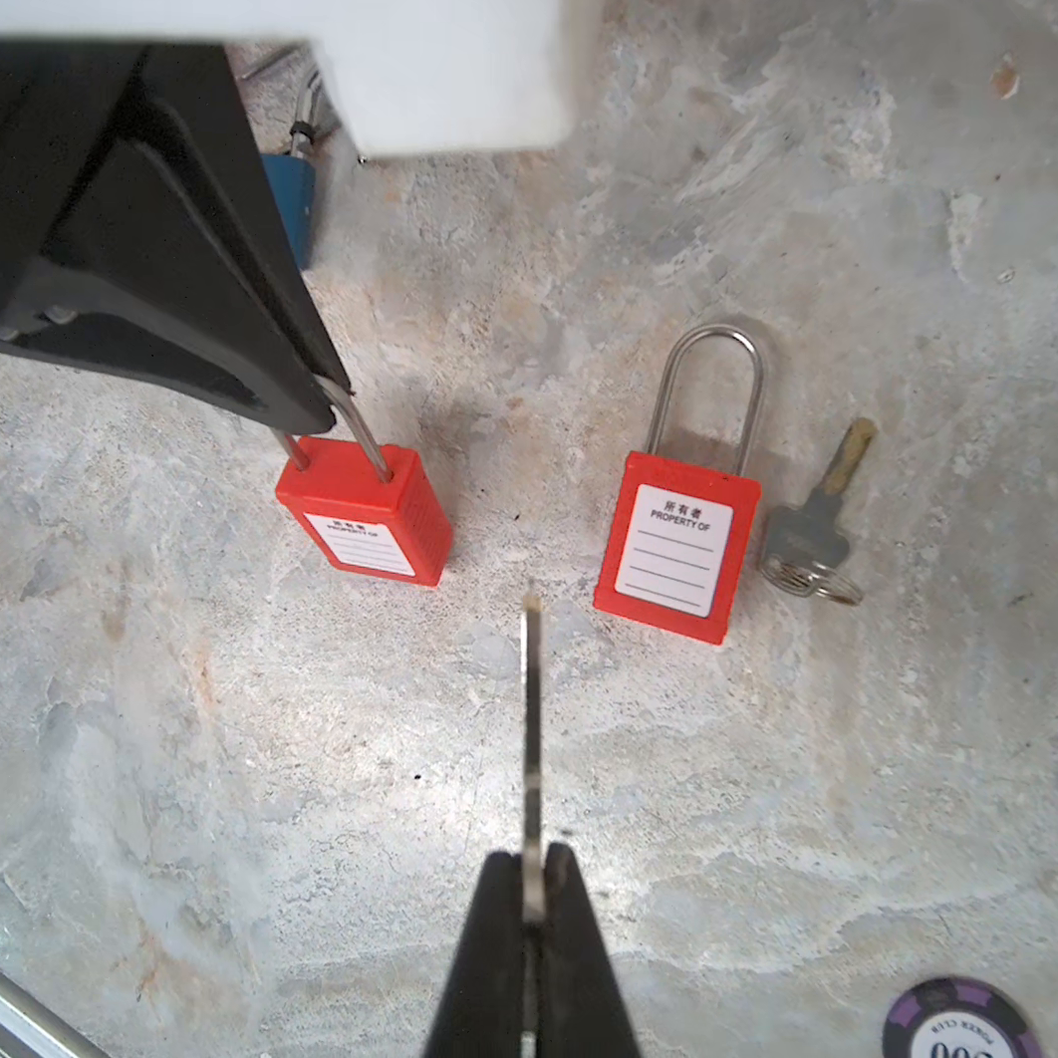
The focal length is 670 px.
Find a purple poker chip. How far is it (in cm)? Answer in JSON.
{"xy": [955, 1018], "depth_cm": 19.0}
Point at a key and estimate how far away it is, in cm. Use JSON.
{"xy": [802, 553], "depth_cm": 20.2}
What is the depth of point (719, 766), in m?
0.208
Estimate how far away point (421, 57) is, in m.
0.061
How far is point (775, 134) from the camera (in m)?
0.210
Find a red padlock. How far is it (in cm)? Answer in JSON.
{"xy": [682, 516], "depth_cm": 19.3}
